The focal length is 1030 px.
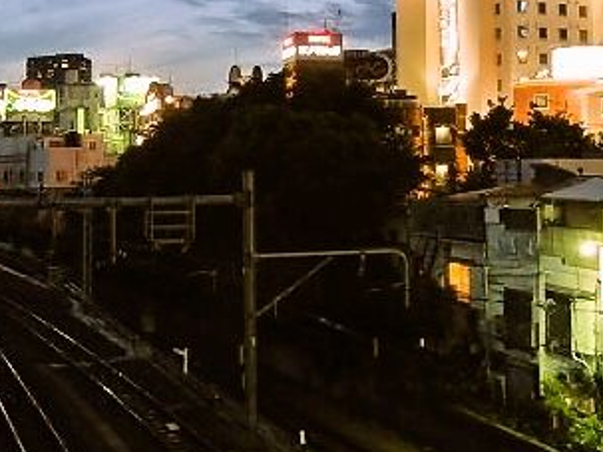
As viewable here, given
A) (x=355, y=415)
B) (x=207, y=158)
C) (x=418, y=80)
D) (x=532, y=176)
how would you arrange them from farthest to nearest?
(x=418, y=80), (x=207, y=158), (x=532, y=176), (x=355, y=415)

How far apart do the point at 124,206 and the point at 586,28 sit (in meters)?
61.7

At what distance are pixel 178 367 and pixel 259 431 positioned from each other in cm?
846

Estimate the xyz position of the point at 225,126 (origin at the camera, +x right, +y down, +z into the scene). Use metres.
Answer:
(-2.94, -3.87, 40.03)

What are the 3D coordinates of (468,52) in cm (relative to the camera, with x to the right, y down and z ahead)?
(1125, -1172, 7041)

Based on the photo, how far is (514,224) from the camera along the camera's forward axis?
21.0 metres

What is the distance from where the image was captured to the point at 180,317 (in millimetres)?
34426

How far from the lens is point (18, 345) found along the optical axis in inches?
1193

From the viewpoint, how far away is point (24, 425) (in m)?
20.7

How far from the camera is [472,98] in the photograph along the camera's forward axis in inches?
2738

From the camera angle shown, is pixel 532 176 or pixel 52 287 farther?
pixel 52 287

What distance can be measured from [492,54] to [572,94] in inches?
587

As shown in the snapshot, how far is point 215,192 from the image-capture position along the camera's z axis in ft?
107

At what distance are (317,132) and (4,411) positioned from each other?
474 inches

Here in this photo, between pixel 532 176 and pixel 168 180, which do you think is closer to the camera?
pixel 532 176

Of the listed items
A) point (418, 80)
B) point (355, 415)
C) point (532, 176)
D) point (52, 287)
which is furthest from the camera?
point (418, 80)

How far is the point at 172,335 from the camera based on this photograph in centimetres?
3426

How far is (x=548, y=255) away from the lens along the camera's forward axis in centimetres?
1998

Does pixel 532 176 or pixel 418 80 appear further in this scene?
pixel 418 80

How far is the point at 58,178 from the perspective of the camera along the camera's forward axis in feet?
253

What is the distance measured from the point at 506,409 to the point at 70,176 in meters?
62.7

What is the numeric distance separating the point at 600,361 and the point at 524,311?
10.8 feet

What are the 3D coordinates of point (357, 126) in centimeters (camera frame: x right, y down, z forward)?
(164, -295, 3068)
